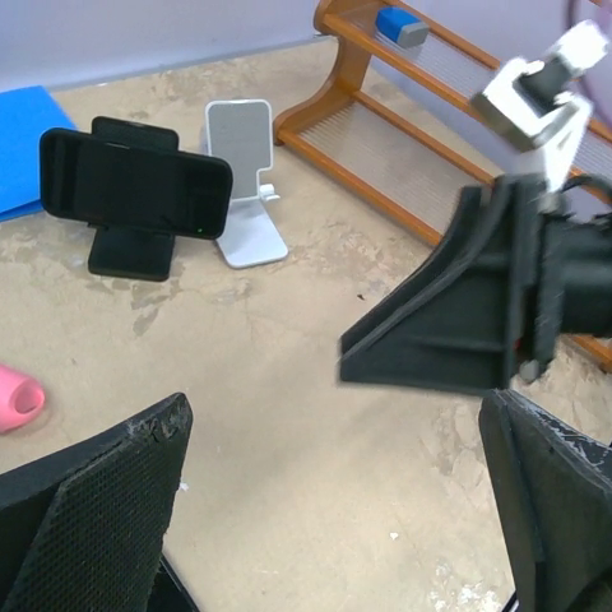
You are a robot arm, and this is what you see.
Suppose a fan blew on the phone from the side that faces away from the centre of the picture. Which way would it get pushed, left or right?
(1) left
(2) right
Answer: (2) right
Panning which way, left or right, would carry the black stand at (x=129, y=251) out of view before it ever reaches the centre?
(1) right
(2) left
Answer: (1) right
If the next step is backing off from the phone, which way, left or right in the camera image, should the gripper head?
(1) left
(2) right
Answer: (2) right
